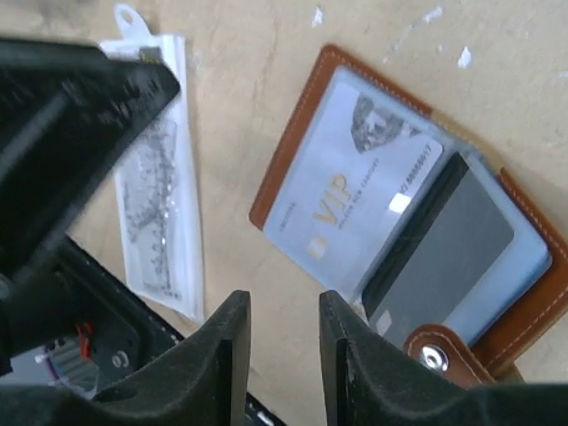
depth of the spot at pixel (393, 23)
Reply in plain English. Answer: The spot at pixel (393, 23) lies at roughly 0.207m from the camera.
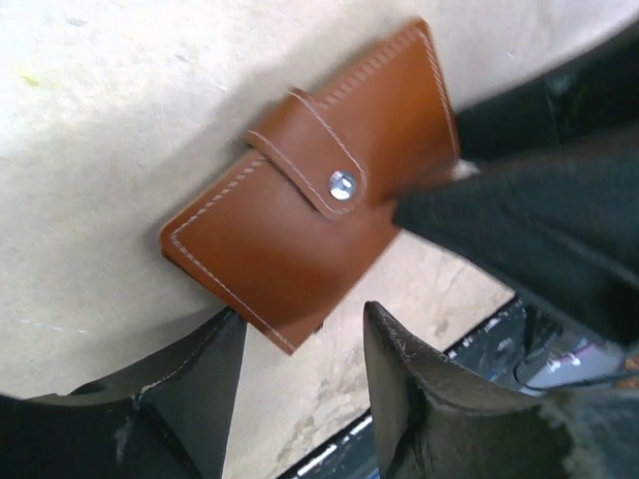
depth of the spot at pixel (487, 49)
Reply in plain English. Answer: The spot at pixel (487, 49) lies at roughly 0.176m from the camera.
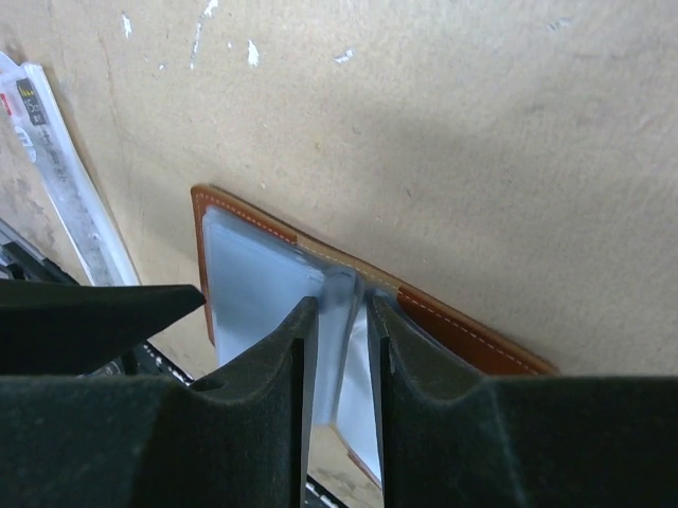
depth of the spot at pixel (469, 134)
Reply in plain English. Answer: The spot at pixel (469, 134) lies at roughly 0.106m from the camera.
